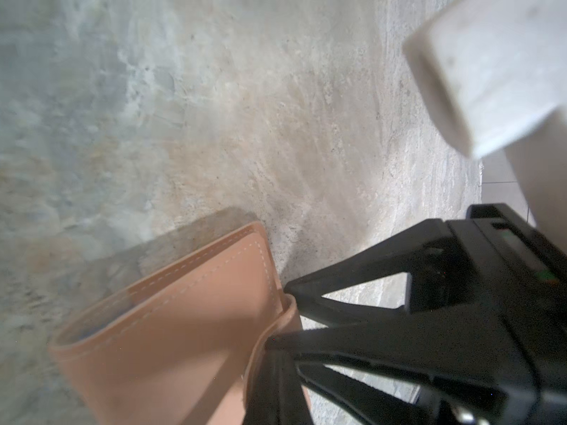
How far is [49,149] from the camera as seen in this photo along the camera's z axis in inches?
2.57

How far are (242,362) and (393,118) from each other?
0.620 ft

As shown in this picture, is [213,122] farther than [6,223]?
Yes

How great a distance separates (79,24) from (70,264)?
2.58 inches

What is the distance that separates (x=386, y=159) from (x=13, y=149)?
20.0cm

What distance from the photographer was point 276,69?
0.115m

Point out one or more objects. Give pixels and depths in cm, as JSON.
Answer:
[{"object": "tan card holder", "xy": [168, 332], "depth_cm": 8.2}]

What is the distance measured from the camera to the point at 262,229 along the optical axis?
0.113 meters

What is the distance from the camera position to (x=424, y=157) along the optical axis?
0.776ft

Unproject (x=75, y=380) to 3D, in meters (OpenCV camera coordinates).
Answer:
(-0.062, 0.047, 0.066)

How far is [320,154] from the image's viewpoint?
139mm

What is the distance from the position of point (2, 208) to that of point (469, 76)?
0.116 meters

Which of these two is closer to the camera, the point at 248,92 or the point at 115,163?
the point at 115,163

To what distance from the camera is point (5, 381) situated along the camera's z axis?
0.060 meters

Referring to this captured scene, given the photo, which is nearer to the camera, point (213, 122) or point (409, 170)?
point (213, 122)

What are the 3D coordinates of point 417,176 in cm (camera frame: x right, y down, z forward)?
(12.6, -3.1, 23.0)

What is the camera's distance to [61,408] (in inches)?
2.69

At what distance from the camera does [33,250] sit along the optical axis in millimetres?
64
